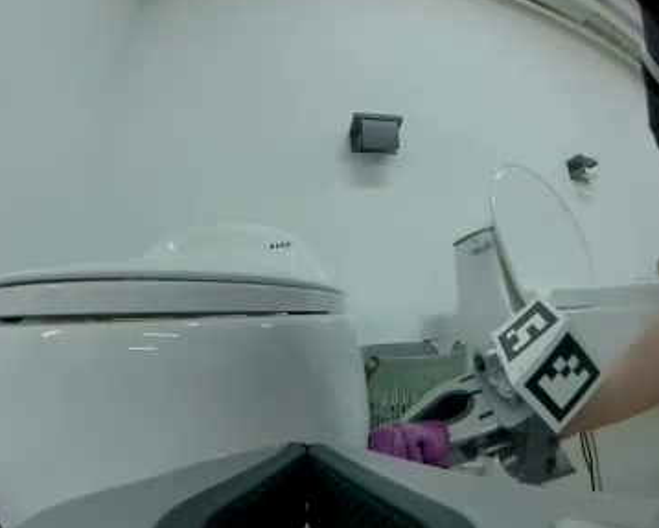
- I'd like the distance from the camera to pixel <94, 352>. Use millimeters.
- 96 millimeters, roughly.
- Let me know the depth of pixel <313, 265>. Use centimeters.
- Roughly 56 centimeters from the viewpoint.
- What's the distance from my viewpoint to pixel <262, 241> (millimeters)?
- Its depth is about 599 millimeters.
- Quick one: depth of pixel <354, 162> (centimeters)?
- The camera is 102 centimeters from pixel <354, 162>.
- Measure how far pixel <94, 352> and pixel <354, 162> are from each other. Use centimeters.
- About 103 centimeters.
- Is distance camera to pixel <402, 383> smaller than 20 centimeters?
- No.
